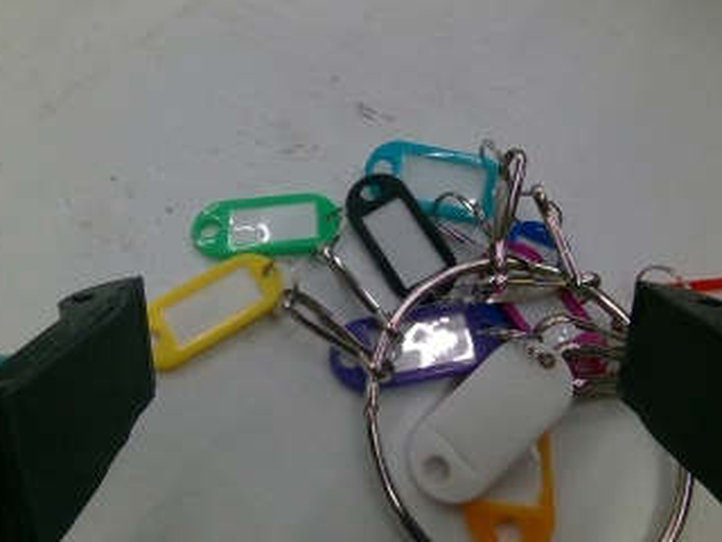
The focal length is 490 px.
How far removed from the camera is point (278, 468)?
0.416ft

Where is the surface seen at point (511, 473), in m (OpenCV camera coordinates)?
(0.039, 0.052, 0.128)

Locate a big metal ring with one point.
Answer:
[375,423]

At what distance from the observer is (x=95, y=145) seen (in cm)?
17.5

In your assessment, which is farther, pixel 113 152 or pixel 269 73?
pixel 269 73

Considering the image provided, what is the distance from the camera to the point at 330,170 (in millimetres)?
175

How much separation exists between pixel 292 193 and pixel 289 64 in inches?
2.60

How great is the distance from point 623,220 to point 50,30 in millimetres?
242

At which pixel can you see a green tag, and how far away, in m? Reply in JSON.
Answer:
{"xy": [267, 224], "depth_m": 0.159}

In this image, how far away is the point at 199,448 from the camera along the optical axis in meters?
0.128

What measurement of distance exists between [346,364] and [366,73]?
12.4 cm

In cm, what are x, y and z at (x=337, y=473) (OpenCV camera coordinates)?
(-0.6, 5.3, 12.7)

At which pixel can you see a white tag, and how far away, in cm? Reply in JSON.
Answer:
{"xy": [490, 418], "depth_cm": 12.5}

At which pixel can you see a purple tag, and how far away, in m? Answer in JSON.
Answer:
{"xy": [423, 344], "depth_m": 0.140}

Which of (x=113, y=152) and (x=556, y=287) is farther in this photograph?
(x=113, y=152)

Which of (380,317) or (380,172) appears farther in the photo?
(380,172)

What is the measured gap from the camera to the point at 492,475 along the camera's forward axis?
4.81 inches

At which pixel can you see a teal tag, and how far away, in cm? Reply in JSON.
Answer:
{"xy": [429, 170], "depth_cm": 17.5}

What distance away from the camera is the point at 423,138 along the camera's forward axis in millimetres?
185

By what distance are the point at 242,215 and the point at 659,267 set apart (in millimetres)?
138

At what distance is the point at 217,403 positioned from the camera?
134 mm

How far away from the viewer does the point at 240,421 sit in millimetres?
132

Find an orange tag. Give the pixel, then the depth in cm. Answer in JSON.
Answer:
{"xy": [513, 509], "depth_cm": 12.4}
